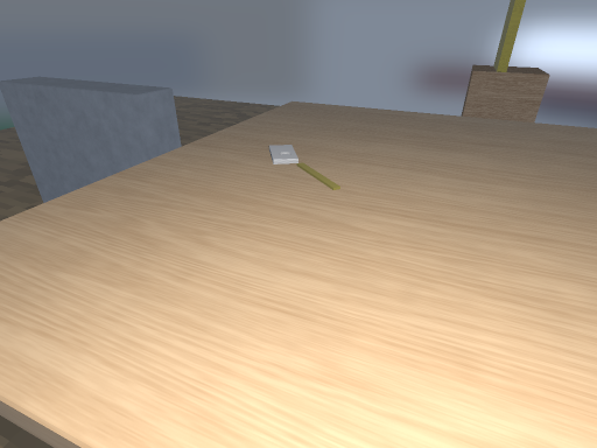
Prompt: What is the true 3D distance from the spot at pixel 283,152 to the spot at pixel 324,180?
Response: 14.1 cm

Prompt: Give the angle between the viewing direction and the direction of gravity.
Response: 61°

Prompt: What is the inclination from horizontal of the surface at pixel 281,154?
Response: 3°

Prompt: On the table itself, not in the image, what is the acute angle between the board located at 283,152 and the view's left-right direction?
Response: 81°

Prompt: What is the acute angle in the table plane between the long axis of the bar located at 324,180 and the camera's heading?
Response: 28°

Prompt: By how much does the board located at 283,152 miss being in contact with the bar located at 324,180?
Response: 1.0 cm

